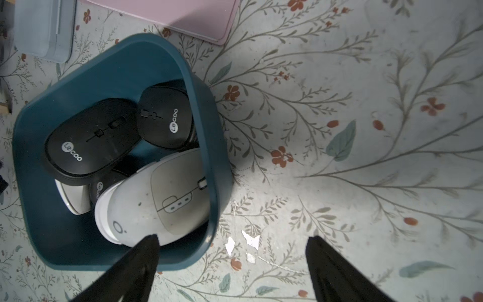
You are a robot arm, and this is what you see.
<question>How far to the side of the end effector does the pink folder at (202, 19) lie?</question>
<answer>0.035 meters to the left.</answer>
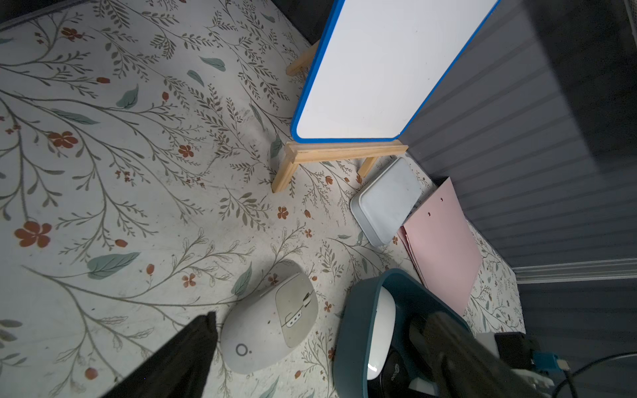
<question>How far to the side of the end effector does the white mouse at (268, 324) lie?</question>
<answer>0.045 meters to the left.</answer>
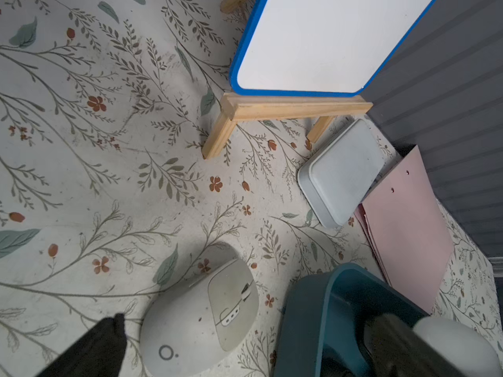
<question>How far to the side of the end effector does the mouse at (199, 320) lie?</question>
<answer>0.033 meters to the left.</answer>
